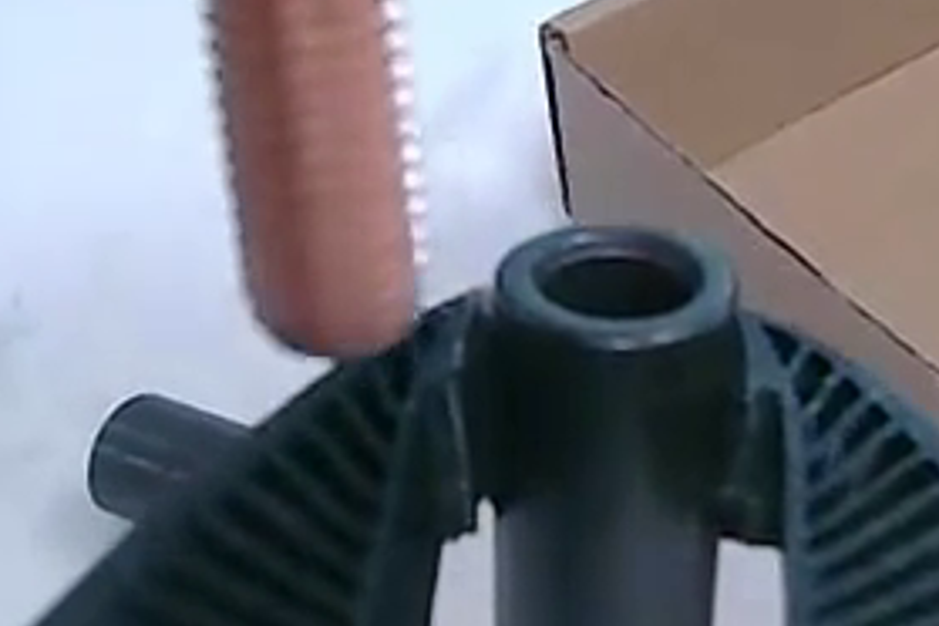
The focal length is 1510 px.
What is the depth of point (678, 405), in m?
0.112
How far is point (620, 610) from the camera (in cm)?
11.9
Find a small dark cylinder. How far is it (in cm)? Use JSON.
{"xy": [610, 341], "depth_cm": 10.9}
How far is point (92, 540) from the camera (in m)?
0.223
